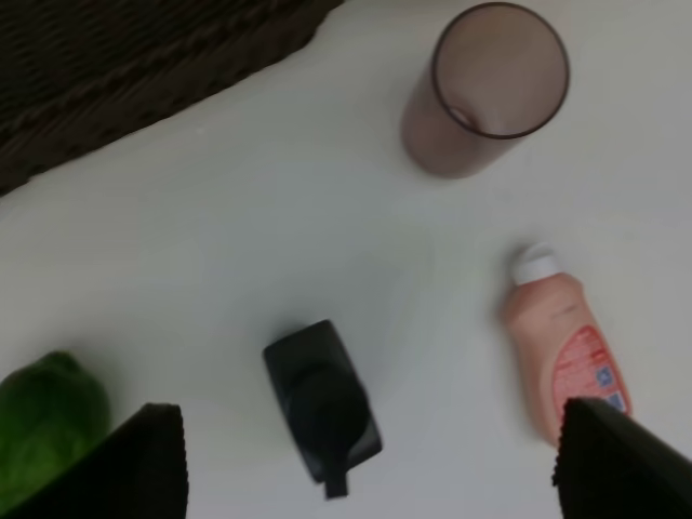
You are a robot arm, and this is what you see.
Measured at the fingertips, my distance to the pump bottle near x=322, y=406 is 0.112 m.
